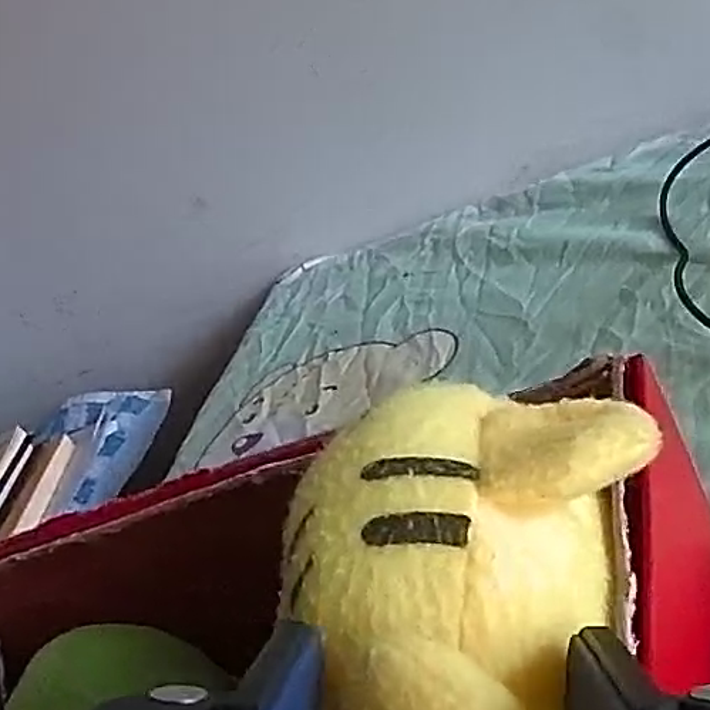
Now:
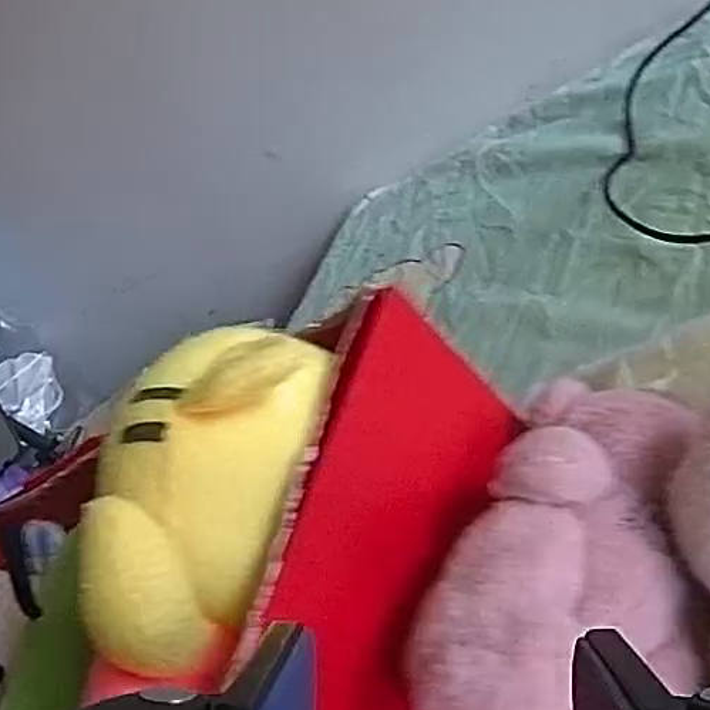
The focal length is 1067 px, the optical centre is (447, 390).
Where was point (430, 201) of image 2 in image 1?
[396, 279]
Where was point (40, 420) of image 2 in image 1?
out of view
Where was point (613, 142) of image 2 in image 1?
[649, 240]
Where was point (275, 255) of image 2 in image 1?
[178, 319]
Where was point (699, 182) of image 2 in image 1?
out of view
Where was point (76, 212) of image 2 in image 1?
out of view
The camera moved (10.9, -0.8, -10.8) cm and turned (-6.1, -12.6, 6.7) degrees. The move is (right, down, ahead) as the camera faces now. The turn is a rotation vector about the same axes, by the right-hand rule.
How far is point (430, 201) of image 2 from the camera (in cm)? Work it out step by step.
Same point in image 1: (396, 279)
Lens distortion: small
With the camera's turn undone = (396, 279) rotated by (6.1, 12.6, -6.7) degrees = (613, 153)
Disparity in x = 613 - 430 = 183 px
Pixels from centre = 613 - 447 = 166 px
Depth = (focal length * move right - pixels from centre * move ahead) / disparity = (1067 * 10.9 - 166 * (-10.8)) / 183 = (11630.3 - (-1792.8)) / 183 = 13423.1 / 183 = 73.4 cm
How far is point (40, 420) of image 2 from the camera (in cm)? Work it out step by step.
Same point in image 1: out of view, so can't triangulate
Depth by eye ≈ 100.6 cm
